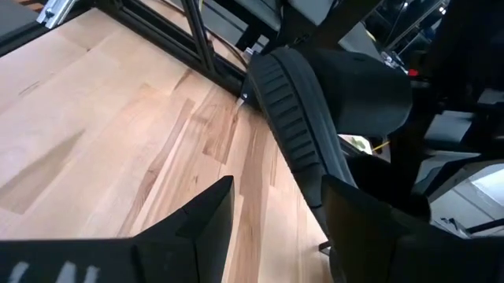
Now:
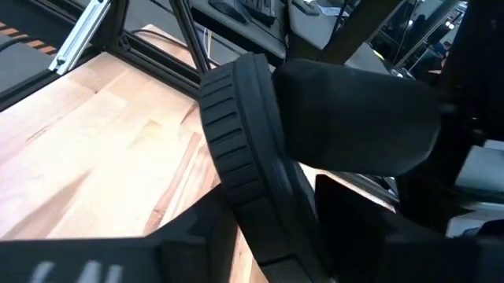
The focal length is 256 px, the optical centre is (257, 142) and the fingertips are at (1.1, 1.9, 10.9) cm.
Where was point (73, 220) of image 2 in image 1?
[70, 176]
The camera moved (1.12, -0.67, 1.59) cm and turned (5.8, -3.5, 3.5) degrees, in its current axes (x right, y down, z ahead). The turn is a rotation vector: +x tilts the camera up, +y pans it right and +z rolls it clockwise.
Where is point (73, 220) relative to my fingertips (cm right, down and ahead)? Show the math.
In image 1: (70, 176)
Lens distortion: small
Corrected for the turn = (70, 176) rotated by (-5.8, 3.5, -3.5) degrees = (93, 212)
Shift in x = 93 - 73 = 20 px
Pixels from centre = 93 - 257 = -164 px
Depth = (focal length * move right - pixels from centre * move ahead) / shift = (256 * 1.12 - (-164) * 1.59) / 20 = (286.72 - (-260.76)) / 20 = 547.48 / 20 = 27.4 cm
Right of the camera ~ -19.9 cm
Down from the camera ~ 8.5 cm
From the fingertips = (right, down, depth) - fingertips = (-19.9, 8.5, 27.4) - (1.1, 1.9, 10.9) = (-21.0, 6.6, 16.5) cm
Would closing now pinch that exact spot? no
